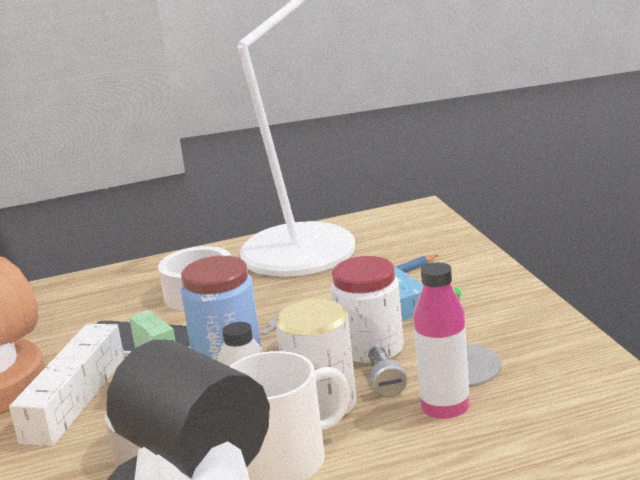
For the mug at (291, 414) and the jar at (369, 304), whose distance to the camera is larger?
jar

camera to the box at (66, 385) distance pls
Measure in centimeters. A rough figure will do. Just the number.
113

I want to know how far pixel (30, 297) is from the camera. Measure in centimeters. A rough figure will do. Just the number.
120

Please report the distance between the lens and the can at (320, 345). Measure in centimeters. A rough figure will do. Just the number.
106

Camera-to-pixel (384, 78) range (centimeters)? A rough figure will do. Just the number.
458

